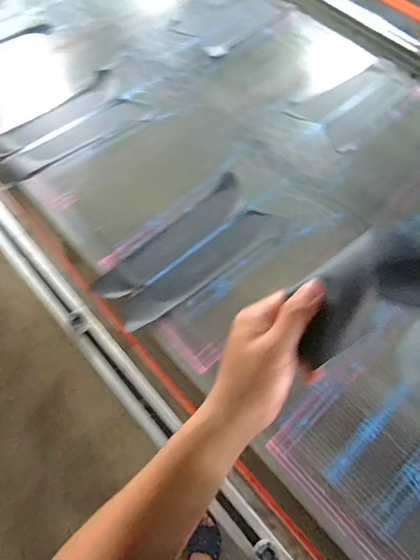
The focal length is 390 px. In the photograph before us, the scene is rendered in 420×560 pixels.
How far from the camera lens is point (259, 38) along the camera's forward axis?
1.189 meters

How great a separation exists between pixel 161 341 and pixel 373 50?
1112 mm

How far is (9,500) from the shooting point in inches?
49.59

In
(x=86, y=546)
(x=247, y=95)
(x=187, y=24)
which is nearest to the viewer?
(x=86, y=546)

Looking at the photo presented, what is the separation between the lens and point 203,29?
47.65 inches

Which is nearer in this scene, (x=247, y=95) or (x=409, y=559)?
(x=409, y=559)

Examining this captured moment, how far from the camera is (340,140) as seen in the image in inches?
40.89

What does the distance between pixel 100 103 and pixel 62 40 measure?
30.4cm

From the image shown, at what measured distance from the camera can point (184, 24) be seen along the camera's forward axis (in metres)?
1.248

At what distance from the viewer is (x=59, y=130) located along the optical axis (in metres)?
1.025

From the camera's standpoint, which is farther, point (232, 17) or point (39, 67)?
point (232, 17)

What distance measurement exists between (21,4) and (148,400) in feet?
4.342

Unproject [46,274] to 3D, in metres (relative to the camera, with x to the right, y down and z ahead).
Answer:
(-0.329, -0.011, 0.784)

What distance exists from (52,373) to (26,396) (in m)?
0.115

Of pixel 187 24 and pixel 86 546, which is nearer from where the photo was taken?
pixel 86 546

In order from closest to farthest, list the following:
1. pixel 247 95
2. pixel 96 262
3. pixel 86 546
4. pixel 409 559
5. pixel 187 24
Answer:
pixel 86 546 < pixel 409 559 < pixel 96 262 < pixel 247 95 < pixel 187 24

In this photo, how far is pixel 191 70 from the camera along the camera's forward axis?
1.115 meters

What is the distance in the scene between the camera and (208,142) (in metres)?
1.002

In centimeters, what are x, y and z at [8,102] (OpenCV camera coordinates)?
(-55.3, -48.8, 105.2)

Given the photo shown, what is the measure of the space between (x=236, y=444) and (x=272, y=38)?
1.256m

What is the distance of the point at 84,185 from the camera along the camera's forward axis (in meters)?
0.931

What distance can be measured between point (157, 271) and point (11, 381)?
0.935 metres

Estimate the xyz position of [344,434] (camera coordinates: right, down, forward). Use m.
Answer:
(0.244, 0.280, 0.726)
